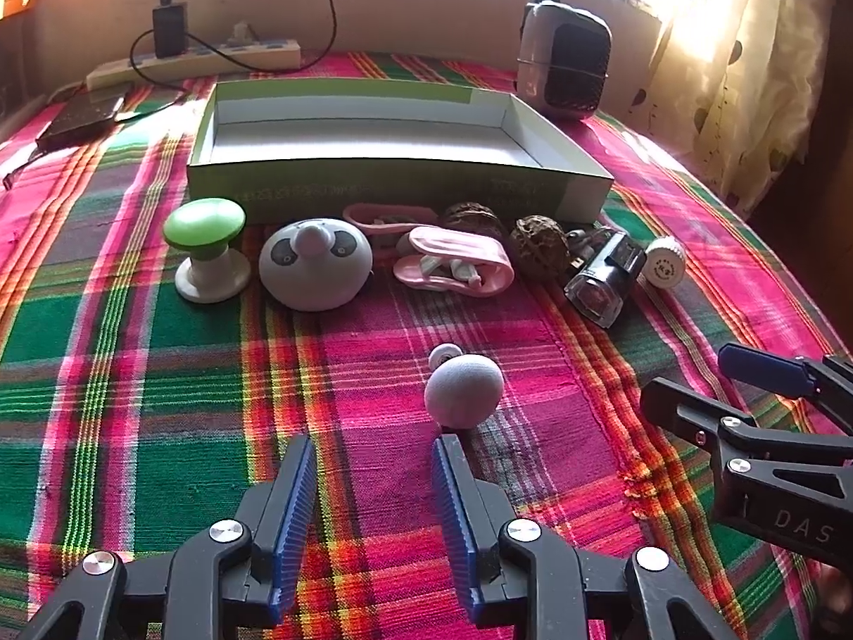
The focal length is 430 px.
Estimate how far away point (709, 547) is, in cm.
11.2
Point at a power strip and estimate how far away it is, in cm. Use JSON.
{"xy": [270, 54], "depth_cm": 40.1}
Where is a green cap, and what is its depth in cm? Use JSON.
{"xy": [204, 222], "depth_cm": 15.2}
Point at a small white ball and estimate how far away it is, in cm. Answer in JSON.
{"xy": [466, 388], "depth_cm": 12.9}
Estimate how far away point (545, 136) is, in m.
0.28
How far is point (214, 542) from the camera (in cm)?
7.2
